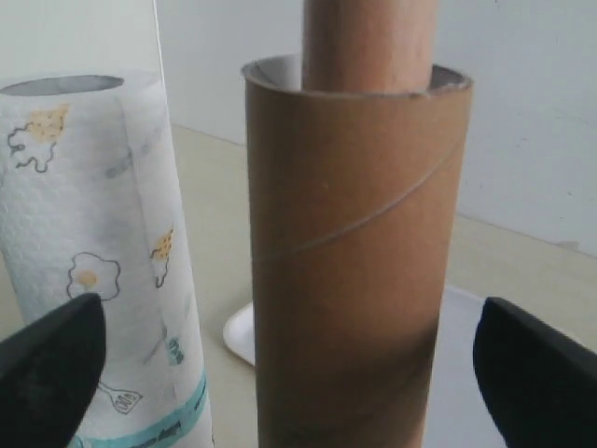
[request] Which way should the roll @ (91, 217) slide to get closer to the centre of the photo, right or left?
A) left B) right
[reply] B
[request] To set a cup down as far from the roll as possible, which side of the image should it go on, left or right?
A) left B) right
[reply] B
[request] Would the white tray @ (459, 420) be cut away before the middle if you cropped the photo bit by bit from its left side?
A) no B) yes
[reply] A
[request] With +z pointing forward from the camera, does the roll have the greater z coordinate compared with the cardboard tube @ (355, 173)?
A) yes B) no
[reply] A
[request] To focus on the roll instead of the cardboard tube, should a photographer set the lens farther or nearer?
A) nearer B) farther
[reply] B
